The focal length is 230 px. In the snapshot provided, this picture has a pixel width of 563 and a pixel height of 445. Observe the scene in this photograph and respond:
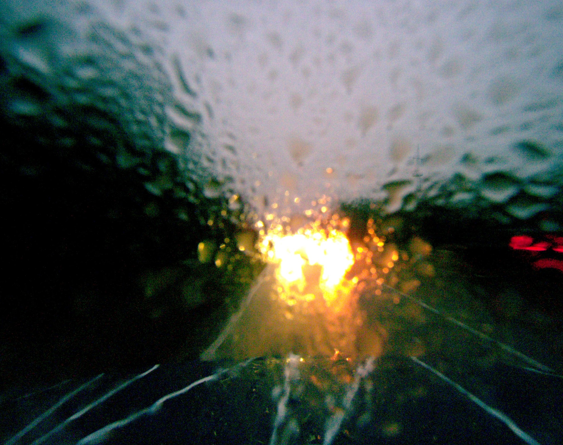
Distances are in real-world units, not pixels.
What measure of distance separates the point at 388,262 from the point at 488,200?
19664mm

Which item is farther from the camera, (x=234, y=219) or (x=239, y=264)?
(x=234, y=219)

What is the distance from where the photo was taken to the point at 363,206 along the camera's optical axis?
63.8m

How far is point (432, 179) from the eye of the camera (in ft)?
108

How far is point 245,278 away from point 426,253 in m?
13.7

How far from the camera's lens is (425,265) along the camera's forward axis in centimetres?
1043

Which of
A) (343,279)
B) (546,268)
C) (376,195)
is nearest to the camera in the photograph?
(343,279)

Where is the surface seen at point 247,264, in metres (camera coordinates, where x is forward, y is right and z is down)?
(14.98, -2.23, 2.72)

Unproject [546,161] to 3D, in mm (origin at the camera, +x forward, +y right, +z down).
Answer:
(26838, 32005, -7375)

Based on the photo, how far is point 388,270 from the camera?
9.47 m

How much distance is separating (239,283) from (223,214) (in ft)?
59.2

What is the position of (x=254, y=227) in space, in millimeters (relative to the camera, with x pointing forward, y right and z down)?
(38804, -4473, 844)

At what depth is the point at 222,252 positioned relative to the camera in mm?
22076

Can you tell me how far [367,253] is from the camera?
17954mm

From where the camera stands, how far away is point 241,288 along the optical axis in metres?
7.95

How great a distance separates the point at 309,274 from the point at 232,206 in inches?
793

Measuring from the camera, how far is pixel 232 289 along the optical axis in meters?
7.74

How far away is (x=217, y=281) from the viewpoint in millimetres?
9292

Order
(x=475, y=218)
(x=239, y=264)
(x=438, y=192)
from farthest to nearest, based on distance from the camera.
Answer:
(x=438, y=192), (x=475, y=218), (x=239, y=264)

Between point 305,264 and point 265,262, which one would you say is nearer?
point 305,264

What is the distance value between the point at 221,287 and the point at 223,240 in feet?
47.1

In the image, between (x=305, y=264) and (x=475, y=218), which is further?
(x=475, y=218)

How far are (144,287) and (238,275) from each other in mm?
3653
